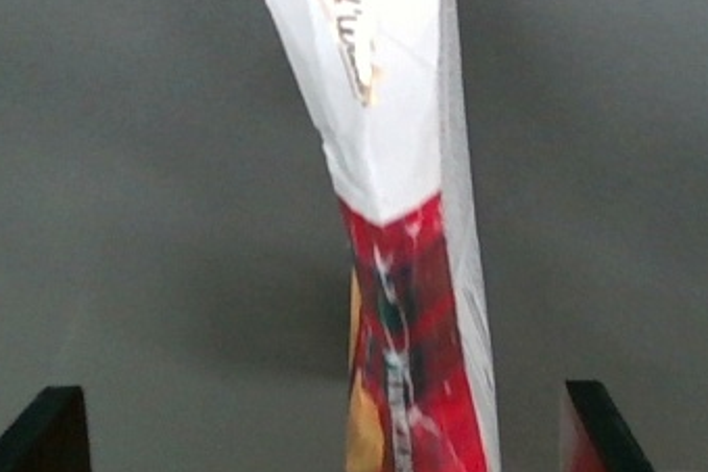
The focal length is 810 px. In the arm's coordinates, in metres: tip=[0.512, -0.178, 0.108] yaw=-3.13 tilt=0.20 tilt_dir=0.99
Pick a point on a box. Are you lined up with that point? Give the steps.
Box: at (372, 182)
Spot straight below the gripper: (374, 186)
Gap right in the picture ≈ 0.013 m
Gap up in the picture ≈ 0.049 m
Picture right, in the arm's axes = (cos(yaw), sin(yaw)) = (cos(-3.13), sin(-3.13)) = (-1.000, -0.012)
Picture up, in the arm's axes = (-sin(yaw), cos(yaw)) = (0.012, -1.000)
Move = gap right × picture right + gap up × picture up = 0.013 × (-1.000, -0.012) + 0.049 × (0.012, -1.000) = (-0.012, -0.049) m
New position = tip + move = (0.512, -0.178) + (-0.012, -0.049) = (0.500, -0.227) m
Distance to move = √((-0.012)² + (-0.049)²) = 0.050 m
Lined up (within 0.02 m)? 0.050 ≥ 0.02, so no
